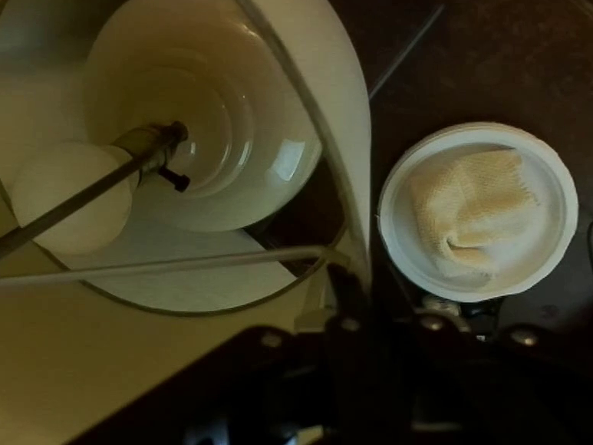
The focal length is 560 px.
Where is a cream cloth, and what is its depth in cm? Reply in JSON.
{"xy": [476, 208], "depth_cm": 74.7}
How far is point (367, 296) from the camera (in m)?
0.15
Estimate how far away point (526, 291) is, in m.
0.84
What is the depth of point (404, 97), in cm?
76.0
